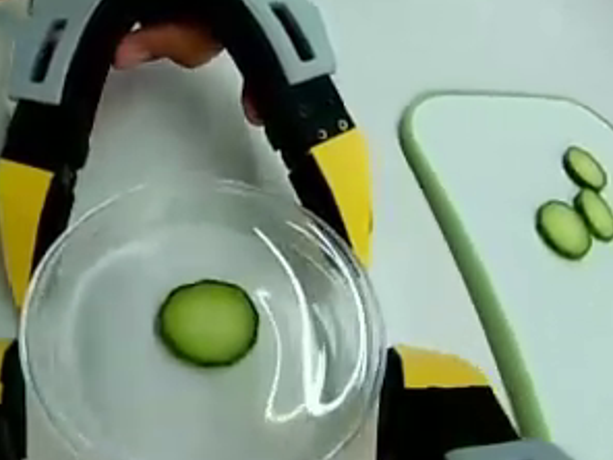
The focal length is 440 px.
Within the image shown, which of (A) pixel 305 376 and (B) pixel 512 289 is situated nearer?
(A) pixel 305 376

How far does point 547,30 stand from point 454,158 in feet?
1.056

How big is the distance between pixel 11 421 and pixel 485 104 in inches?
10.67

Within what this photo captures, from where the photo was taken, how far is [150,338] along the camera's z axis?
130mm

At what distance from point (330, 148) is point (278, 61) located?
0.034 meters

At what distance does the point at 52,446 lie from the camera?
10.0cm

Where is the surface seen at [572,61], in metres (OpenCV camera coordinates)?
(0.274, -0.143, 0.352)

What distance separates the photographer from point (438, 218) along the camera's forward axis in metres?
0.189

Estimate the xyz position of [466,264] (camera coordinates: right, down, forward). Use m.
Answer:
(0.067, 0.016, 0.173)

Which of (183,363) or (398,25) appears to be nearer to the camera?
(183,363)

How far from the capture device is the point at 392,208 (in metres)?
0.186

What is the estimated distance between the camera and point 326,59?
145 millimetres

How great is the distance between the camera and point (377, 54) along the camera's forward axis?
0.881 ft

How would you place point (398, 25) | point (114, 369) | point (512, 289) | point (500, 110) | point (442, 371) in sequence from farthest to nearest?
1. point (398, 25)
2. point (500, 110)
3. point (512, 289)
4. point (114, 369)
5. point (442, 371)

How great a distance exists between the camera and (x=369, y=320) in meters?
0.142

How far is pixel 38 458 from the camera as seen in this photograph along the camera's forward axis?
0.097 m

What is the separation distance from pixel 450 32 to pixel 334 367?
0.293 m

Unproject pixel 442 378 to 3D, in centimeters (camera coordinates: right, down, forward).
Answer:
(3.3, 3.6, 9.8)

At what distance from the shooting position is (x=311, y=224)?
0.152 metres

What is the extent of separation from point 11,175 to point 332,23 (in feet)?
0.804

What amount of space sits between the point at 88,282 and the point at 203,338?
0.045 metres

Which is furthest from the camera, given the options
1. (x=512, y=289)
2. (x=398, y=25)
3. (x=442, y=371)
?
(x=398, y=25)

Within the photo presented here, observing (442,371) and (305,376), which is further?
(305,376)
